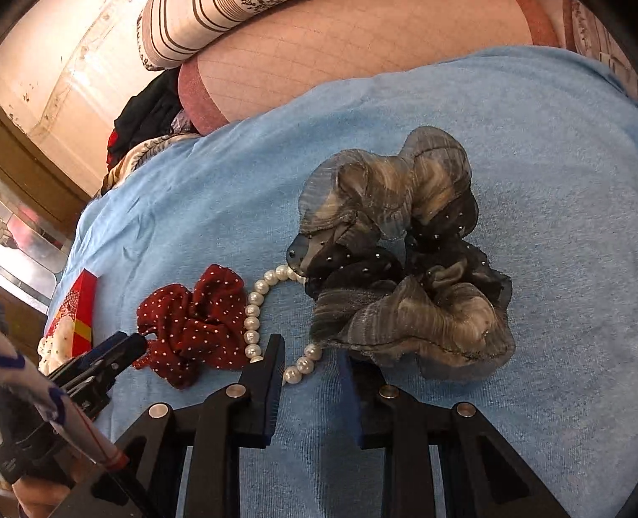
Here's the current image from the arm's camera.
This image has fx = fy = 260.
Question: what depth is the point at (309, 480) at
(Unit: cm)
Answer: 9.0 cm

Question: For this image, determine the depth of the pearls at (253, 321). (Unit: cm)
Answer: 15.2 cm

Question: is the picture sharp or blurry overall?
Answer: mostly sharp

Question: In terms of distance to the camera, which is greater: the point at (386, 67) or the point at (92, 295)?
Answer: the point at (386, 67)

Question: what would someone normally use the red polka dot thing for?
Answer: it's a scrunchie, used to tie back hair.

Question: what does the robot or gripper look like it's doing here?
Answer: it seems to be reaching for hair accessories laid out on a blue cloth.

